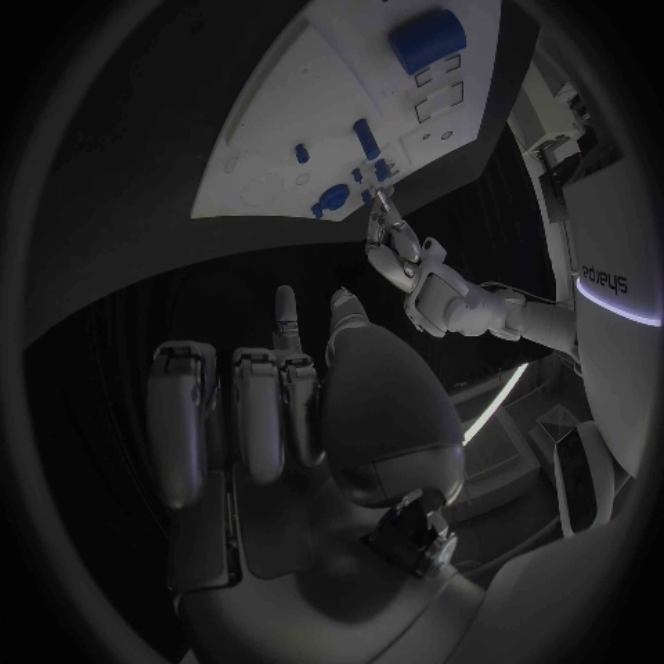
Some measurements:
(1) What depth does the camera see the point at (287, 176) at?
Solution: Around 216mm.
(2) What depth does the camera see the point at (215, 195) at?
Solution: Around 180mm.
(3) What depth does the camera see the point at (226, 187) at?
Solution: Around 179mm.
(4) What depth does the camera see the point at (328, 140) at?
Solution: Around 167mm.
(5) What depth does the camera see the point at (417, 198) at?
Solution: Around 528mm.
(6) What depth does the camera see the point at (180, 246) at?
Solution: Around 227mm.
